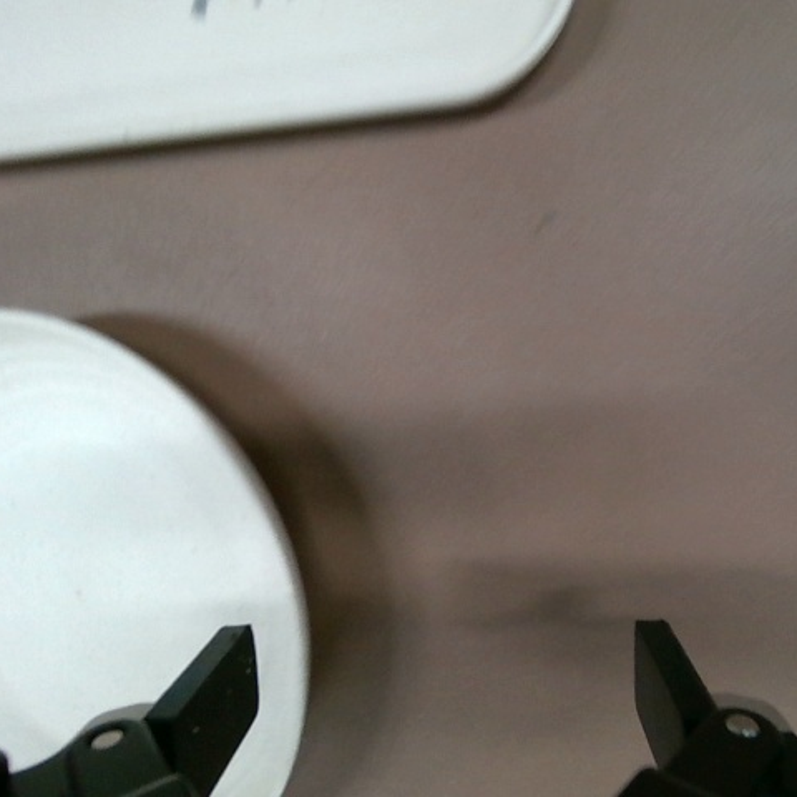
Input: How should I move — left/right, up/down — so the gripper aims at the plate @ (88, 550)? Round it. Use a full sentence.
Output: Depth aside, aligning with the plate @ (88, 550) needs a move of 13 cm to the left and 0 cm up.
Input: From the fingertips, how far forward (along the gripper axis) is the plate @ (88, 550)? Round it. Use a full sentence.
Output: Measured along the approach axis, the fingertips are short of the plate @ (88, 550) by 6 cm.
